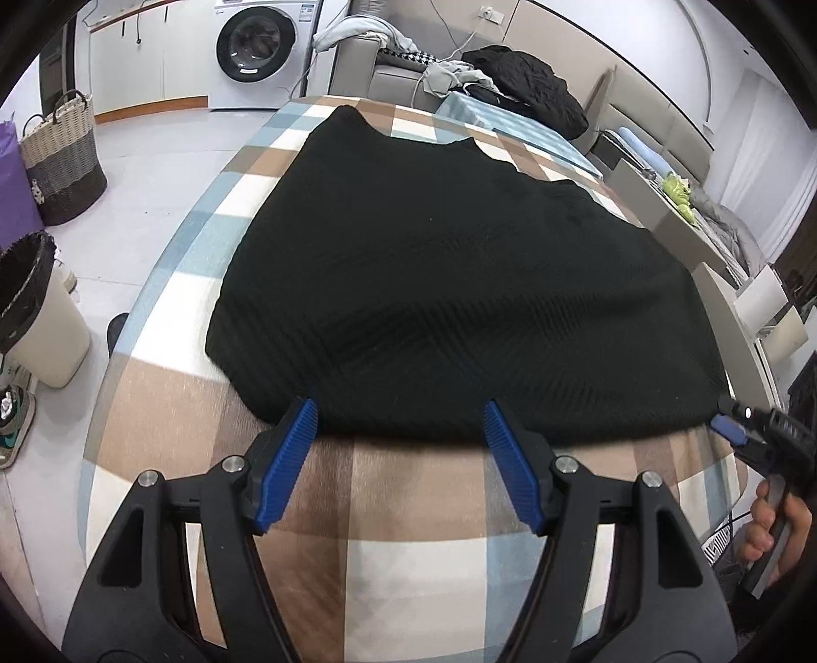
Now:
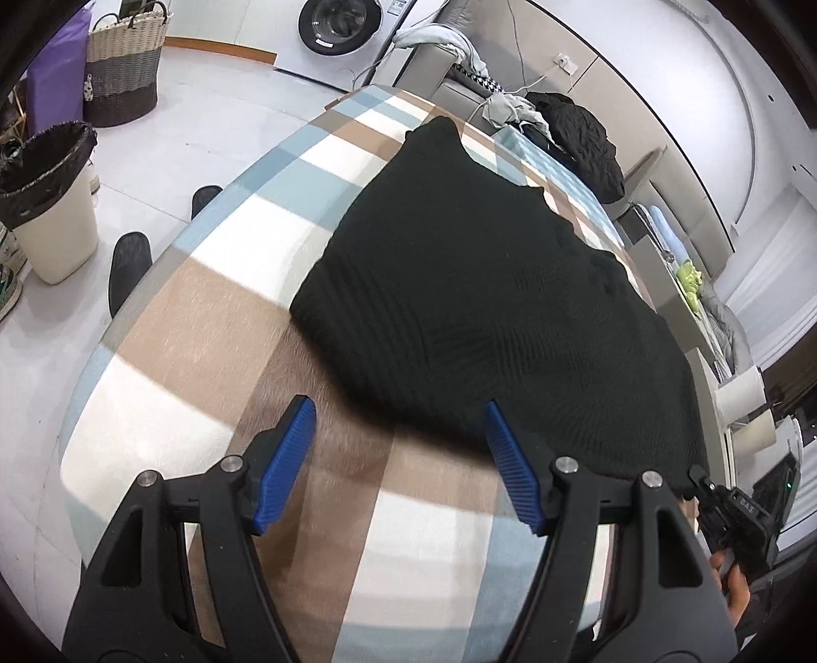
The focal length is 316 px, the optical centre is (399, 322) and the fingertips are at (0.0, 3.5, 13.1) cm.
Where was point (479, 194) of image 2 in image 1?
[396, 170]
